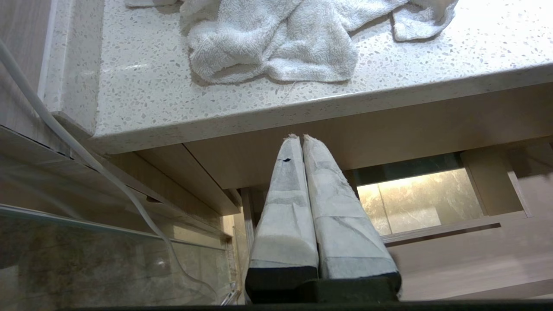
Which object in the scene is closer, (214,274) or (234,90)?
(234,90)

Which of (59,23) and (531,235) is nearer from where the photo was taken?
(59,23)

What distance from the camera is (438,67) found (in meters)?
0.25

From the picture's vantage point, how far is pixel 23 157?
0.680 ft

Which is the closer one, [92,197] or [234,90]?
[234,90]

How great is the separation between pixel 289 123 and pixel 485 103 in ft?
0.95

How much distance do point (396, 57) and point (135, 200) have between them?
0.30m

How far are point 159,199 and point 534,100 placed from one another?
0.55 m

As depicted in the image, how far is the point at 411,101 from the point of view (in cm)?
26.8

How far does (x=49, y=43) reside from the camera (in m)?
0.22

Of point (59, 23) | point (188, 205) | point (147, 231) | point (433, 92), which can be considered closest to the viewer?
point (59, 23)

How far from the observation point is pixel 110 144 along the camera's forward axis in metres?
0.25

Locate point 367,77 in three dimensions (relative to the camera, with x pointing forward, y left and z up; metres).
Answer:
(0.245, -0.086, 0.075)

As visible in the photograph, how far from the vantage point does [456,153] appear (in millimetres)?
821

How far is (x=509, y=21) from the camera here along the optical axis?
0.26 m

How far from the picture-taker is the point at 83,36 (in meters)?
0.24

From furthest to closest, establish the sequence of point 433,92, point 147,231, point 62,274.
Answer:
point 62,274, point 147,231, point 433,92

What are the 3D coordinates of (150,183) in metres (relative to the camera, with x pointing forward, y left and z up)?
(0.362, 0.158, -0.029)

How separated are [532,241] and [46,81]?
1.03m

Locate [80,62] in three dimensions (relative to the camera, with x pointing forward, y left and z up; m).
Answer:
(0.232, 0.160, 0.083)

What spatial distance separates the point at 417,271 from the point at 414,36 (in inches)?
25.61

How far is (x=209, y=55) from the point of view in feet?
0.72

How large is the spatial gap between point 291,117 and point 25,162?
0.22 m
